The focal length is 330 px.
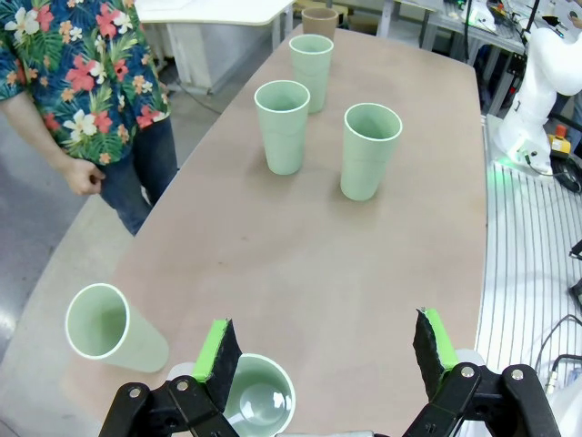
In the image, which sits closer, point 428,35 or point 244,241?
point 244,241

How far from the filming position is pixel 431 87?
0.794 meters

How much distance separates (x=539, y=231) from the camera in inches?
28.17

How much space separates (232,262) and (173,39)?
2.106 metres

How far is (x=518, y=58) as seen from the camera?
147.2cm

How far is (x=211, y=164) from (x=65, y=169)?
1.148ft

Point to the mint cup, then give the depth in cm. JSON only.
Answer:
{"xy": [262, 401], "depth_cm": 40.4}

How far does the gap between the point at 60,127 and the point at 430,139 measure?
0.835 m

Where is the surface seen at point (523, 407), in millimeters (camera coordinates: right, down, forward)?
(64, 51, 65)

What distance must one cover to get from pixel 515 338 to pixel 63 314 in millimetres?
1858

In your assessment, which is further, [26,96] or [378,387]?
[26,96]

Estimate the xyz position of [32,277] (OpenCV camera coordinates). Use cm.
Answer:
(-149.6, 30.7, 146.7)

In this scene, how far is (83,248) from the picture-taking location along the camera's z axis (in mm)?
1580

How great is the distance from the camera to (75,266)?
1.518 meters

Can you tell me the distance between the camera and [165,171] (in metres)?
1.038

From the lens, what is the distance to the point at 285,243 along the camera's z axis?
1.783 ft

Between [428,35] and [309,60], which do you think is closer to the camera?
[309,60]

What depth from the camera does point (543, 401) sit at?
64 mm
